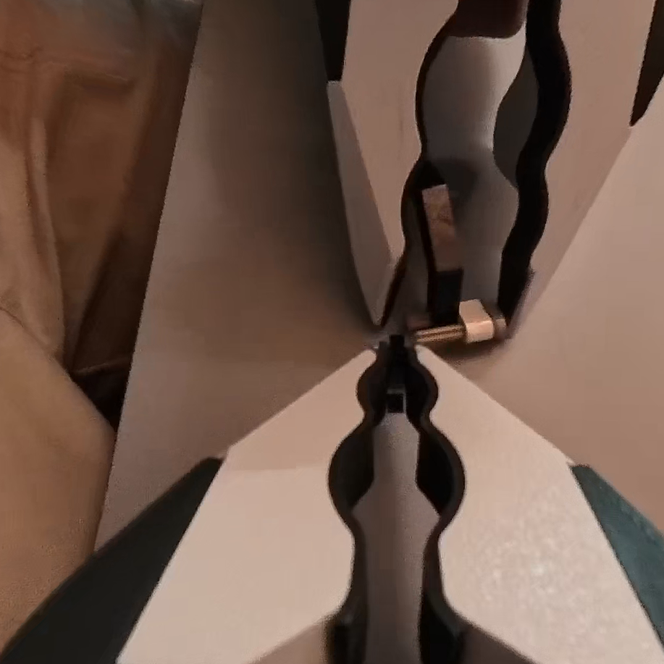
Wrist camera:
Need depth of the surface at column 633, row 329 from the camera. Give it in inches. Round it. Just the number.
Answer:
7
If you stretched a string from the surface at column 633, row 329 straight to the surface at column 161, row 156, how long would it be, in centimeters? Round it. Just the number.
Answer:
22
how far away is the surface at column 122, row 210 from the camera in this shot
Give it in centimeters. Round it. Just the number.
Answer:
28
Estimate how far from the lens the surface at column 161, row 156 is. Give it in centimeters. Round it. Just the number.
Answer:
29
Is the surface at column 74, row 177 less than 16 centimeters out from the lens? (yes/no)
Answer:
No.
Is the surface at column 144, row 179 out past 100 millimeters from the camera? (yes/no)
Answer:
Yes.
